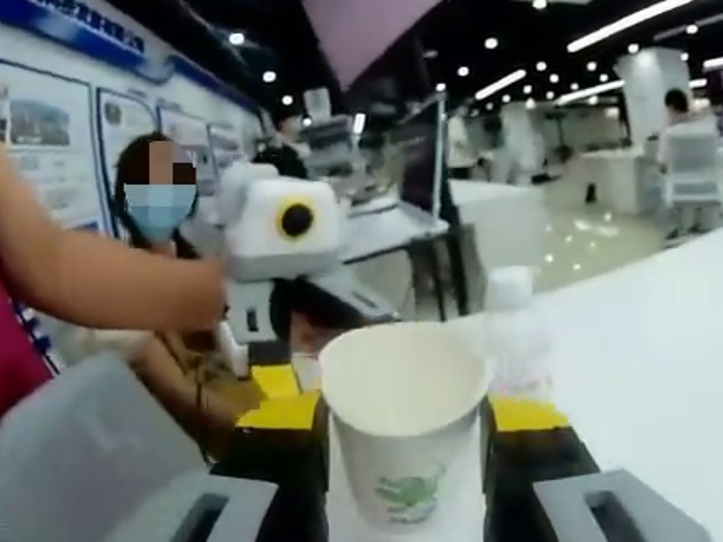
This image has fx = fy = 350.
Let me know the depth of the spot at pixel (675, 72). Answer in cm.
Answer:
288.7
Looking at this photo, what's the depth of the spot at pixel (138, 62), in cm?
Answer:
180.5
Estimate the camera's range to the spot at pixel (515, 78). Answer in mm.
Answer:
4200
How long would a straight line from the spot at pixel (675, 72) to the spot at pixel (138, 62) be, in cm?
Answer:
614.2
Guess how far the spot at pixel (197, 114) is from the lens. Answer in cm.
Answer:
287.2
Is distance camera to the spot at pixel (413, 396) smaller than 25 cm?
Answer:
yes
